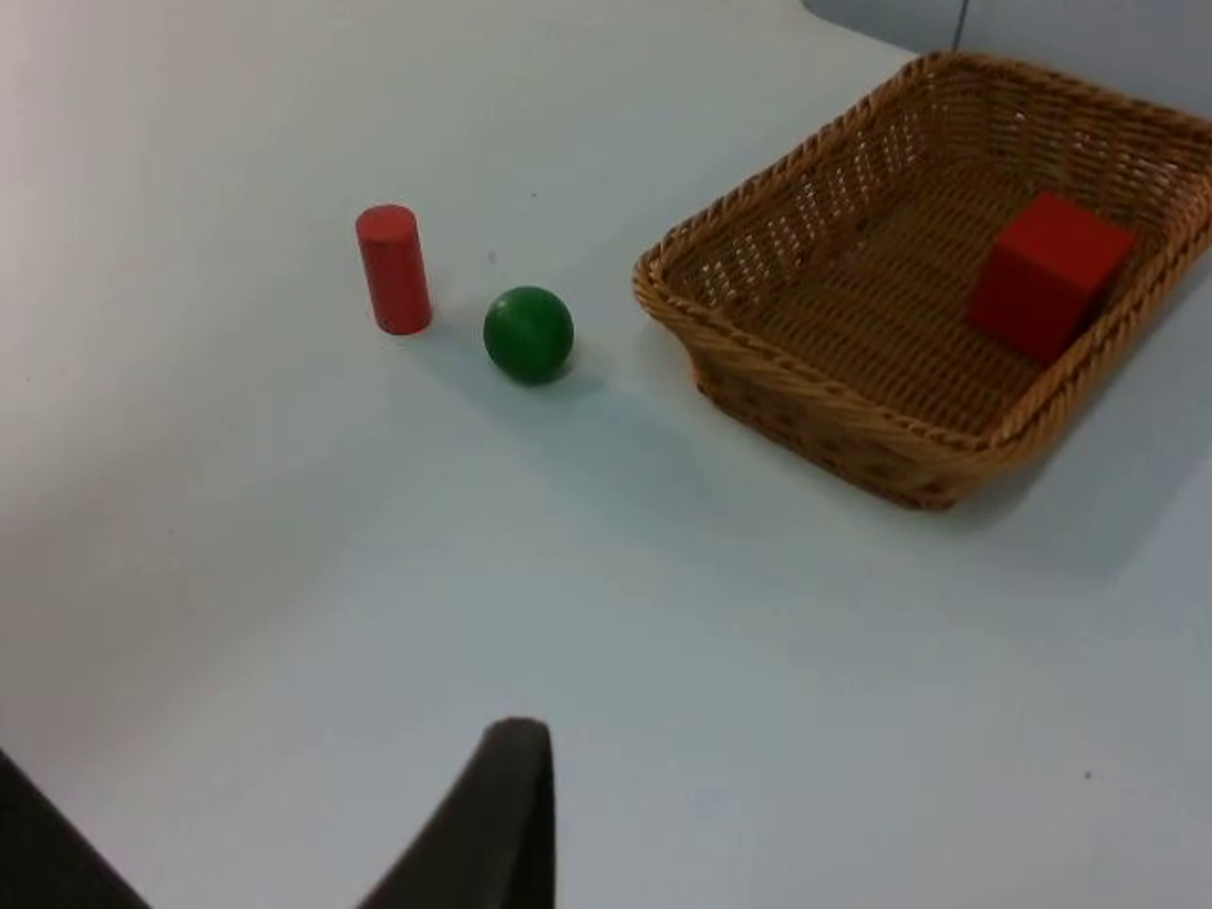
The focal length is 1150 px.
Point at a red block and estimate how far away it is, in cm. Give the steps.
Pixel: (1050, 266)
Edge pixels: (1007, 345), (1084, 208)
Size in pixels = √((1084 - 1007)² + (345 - 208)²) = 157 px
Real size ≈ 7.0 cm
Depth = focal length × real size / size in pixels = 1150 × 7.0 / 157 = 51.3 cm
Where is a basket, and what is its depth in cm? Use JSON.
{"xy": [815, 292], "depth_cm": 58.6}
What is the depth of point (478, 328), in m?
0.59
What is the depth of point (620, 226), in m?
0.64
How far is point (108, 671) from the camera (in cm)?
45.6
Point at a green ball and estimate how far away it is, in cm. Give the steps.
Pixel: (527, 322)
Edge pixels: (487, 313), (568, 354)
Size in pixels = √((568 - 487)² + (354 - 313)²) = 91 px
Real size ≈ 4.2 cm
Depth = focal length × real size / size in pixels = 1150 × 4.2 / 91 = 53.1 cm
